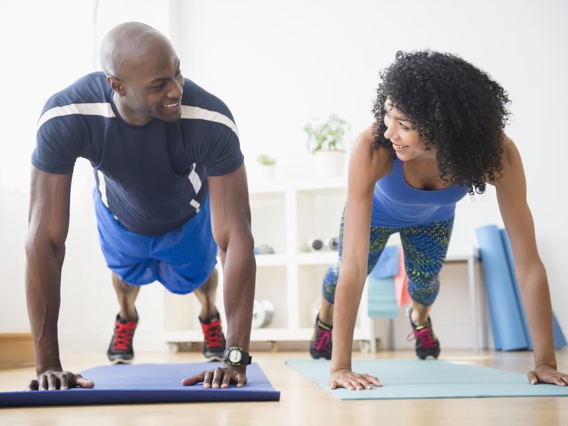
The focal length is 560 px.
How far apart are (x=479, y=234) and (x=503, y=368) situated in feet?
4.86

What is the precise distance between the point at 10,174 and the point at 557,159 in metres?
3.36

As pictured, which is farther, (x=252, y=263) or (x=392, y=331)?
(x=392, y=331)

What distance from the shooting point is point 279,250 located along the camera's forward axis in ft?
13.8

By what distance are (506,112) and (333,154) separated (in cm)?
224

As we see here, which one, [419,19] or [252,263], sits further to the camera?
[419,19]

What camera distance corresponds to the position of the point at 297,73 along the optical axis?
14.2 ft

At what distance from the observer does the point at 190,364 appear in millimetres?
2374

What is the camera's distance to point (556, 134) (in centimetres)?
366

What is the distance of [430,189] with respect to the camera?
1838mm

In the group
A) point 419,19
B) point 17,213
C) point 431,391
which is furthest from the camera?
point 419,19

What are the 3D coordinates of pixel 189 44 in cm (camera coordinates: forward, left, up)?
(465, 78, 140)

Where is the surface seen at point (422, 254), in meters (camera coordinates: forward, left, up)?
(2.34, -0.58, -0.17)

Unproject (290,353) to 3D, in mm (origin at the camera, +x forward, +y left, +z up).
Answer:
(3521, -42, -882)

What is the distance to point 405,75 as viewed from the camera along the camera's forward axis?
1.50m

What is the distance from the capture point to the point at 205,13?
4.65 m

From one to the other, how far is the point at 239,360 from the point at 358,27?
10.7 feet

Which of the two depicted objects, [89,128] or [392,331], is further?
[392,331]

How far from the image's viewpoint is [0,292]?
10.0ft

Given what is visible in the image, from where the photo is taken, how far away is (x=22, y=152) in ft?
10.7

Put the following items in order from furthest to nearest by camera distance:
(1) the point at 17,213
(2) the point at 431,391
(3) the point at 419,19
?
1. (3) the point at 419,19
2. (1) the point at 17,213
3. (2) the point at 431,391

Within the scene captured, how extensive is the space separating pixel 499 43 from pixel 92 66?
2.84 metres

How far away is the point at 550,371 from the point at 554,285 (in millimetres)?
2238
